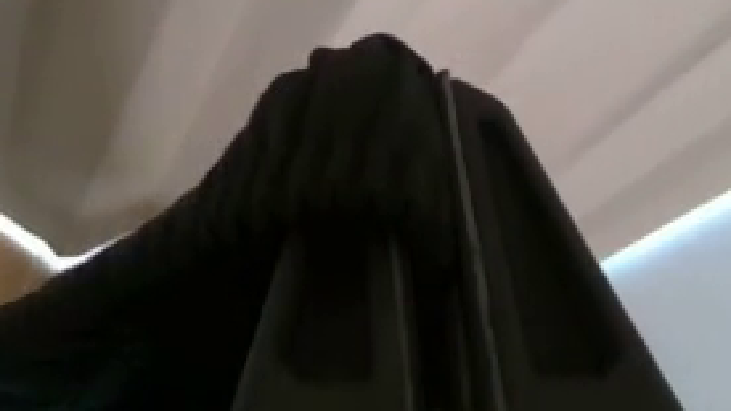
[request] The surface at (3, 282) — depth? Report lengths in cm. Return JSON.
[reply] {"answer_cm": 126.4}
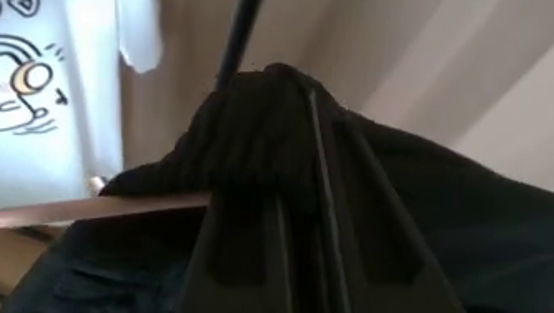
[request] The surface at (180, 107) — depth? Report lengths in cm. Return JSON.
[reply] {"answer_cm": 99.1}
